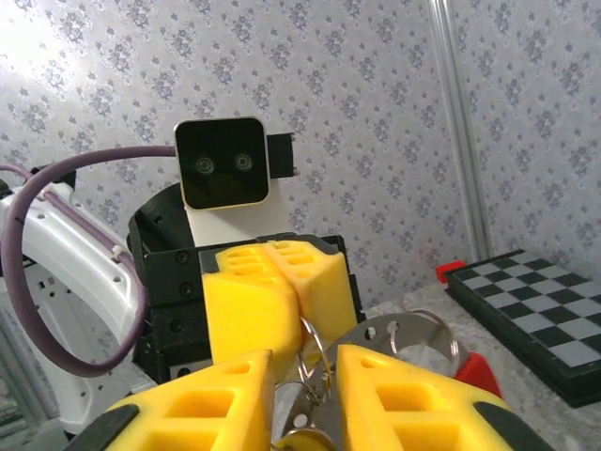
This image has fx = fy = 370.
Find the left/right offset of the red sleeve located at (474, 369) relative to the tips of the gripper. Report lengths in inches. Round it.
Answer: The left-right offset of the red sleeve located at (474, 369) with respect to the end effector is 2 in right.
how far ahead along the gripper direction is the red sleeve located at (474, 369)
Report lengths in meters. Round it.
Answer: Counting only the direction the gripper points, the red sleeve located at (474, 369) is ahead of the jaw tips by 0.02 m.
